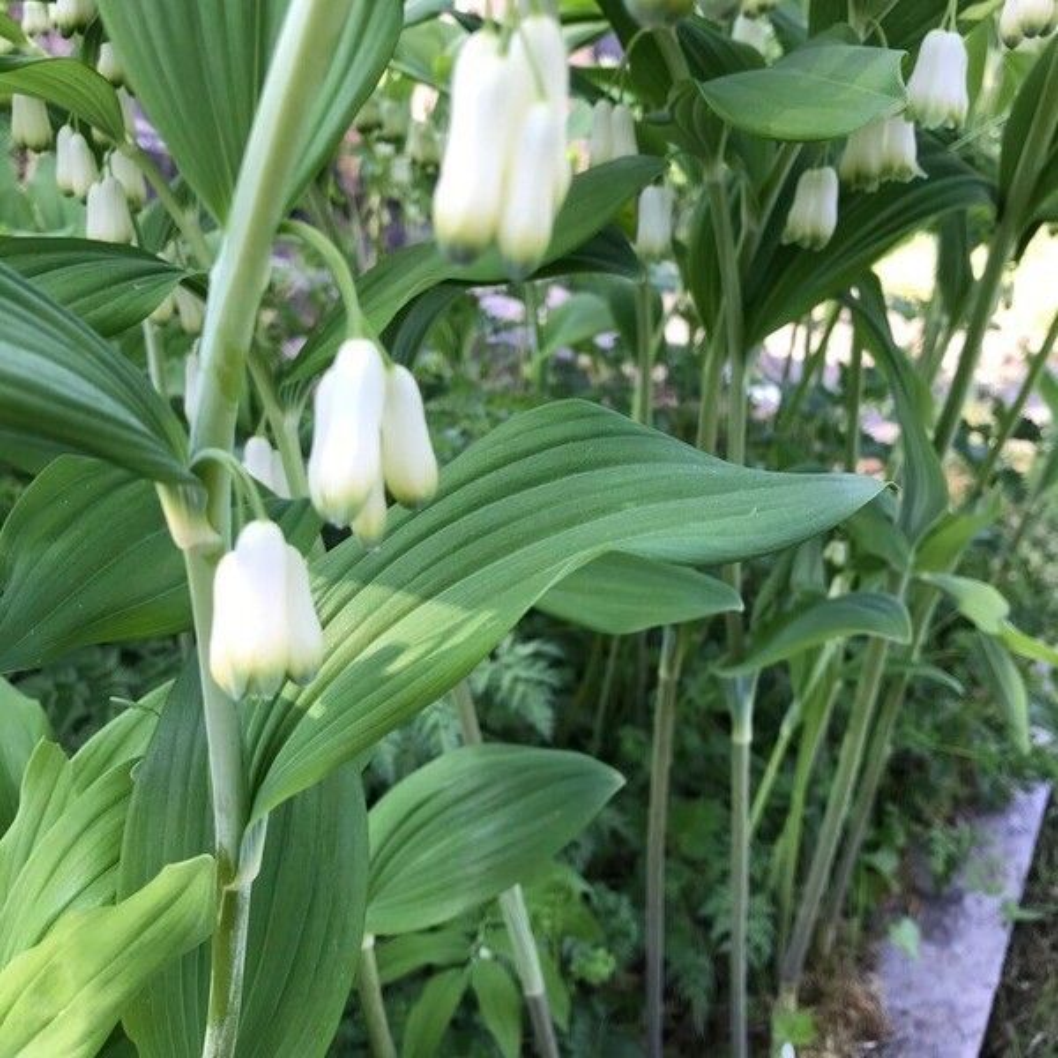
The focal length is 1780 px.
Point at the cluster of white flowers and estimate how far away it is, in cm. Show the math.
Pixel: (506, 145)
Opposite edges: (512, 274), (522, 18)
Span in the image = sqrt((522 - 512)^2 + (274 - 18)^2) = 256 px
True span ≈ 2.9 cm
Distance = focal length * true span / span in the image = 1780 * 2.9 / 256 = 20.2 cm
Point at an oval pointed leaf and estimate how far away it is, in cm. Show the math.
Pixel: (475, 829)
Opposite edges: (369, 889), (596, 760)
Span in the image = sqrt((596 - 369)^2 + (889 - 760)^2) = 261 px
True span ≈ 5.1 cm
Distance = focal length * true span / span in the image = 1780 * 5.1 / 261 = 34.8 cm
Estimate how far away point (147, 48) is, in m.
0.25
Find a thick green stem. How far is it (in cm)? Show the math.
Pixel: (660, 829)
Opposite edges: (653, 1055), (670, 628)
Span in the image = sqrt((670 - 653)^2 + (1055 - 628)^2) = 427 px
True span ≈ 9.5 cm
Distance = focal length * true span / span in the image = 1780 * 9.5 / 427 = 39.6 cm
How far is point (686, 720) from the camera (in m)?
0.48
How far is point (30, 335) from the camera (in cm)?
21.2
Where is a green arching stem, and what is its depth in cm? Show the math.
Pixel: (515, 912)
Opposite edges: (459, 683), (551, 1057)
Span in the image = sqrt((551 - 459)^2 + (1057 - 683)^2) = 385 px
True span ≈ 7.9 cm
Distance = focal length * true span / span in the image = 1780 * 7.9 / 385 = 36.5 cm
